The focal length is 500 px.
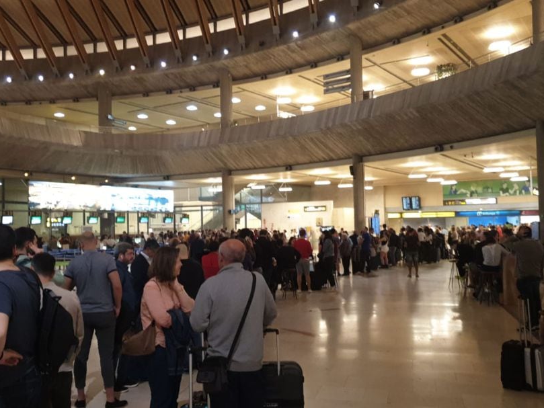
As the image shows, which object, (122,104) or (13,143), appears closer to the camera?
(13,143)

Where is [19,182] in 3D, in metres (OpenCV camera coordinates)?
(-11.10, -0.95, 21.67)

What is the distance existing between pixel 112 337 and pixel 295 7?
18605 mm

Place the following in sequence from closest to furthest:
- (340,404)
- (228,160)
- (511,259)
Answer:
1. (340,404)
2. (511,259)
3. (228,160)

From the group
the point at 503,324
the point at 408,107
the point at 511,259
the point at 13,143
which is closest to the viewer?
the point at 503,324

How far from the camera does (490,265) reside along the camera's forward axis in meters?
10.5

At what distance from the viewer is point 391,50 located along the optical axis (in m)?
19.5

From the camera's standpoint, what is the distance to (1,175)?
2045cm

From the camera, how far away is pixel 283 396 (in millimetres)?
3801

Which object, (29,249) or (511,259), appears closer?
(29,249)

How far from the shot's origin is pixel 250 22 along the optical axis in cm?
2191

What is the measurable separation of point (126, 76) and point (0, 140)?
7108mm

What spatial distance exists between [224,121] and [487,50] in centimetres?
1133

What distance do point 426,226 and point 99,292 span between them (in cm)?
1963

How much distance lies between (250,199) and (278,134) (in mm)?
10249

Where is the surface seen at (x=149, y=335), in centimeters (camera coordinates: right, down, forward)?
(-92, 98, 371)

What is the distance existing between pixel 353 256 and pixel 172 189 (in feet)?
45.7

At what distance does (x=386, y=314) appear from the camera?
955cm

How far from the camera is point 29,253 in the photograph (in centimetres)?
550

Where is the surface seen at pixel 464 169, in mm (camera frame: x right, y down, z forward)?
(9111, -1620, 23582)

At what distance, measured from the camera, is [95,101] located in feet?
83.9

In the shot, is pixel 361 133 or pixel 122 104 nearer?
pixel 361 133

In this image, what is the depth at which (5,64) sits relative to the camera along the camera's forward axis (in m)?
24.9
